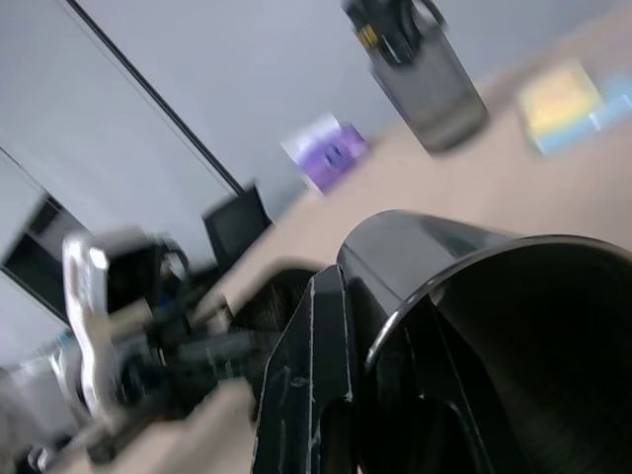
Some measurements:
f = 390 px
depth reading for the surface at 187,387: 21.1cm
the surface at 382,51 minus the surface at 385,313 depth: 35.4cm
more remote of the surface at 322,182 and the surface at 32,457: the surface at 322,182
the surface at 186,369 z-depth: 20.9cm
